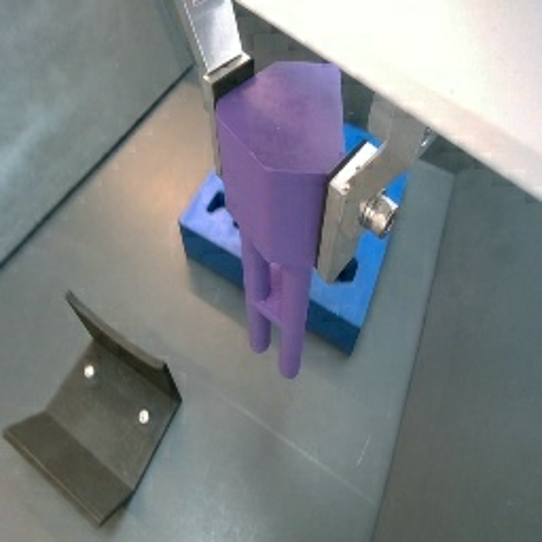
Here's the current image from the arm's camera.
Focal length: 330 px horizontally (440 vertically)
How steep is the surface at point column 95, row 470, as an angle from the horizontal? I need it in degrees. 50
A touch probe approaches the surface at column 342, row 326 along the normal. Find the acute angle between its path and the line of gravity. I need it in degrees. 88
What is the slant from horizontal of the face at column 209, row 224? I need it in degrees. 1
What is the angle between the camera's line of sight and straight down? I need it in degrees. 35
